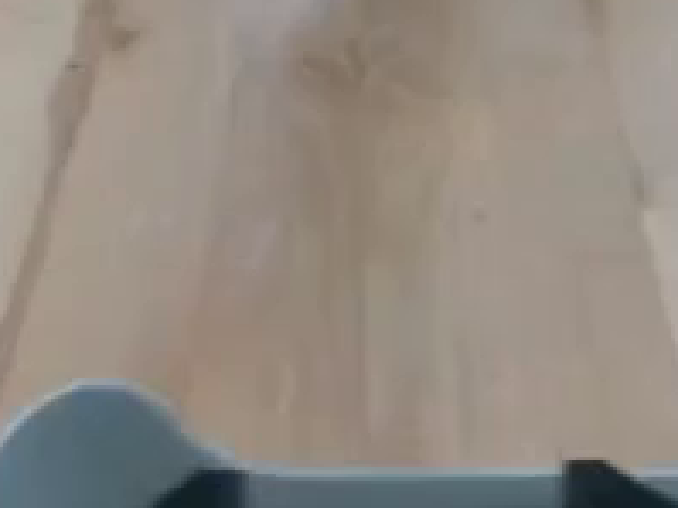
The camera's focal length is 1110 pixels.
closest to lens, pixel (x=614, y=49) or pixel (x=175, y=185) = pixel (x=175, y=185)
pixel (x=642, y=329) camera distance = 32.9 centimeters
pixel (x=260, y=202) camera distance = 34.1 centimeters
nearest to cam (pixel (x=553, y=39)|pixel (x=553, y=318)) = pixel (x=553, y=318)
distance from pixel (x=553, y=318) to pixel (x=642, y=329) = 2.7 centimeters
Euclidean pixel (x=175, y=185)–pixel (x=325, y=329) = 7.1 centimeters
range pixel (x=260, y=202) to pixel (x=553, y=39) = 16.2 centimeters
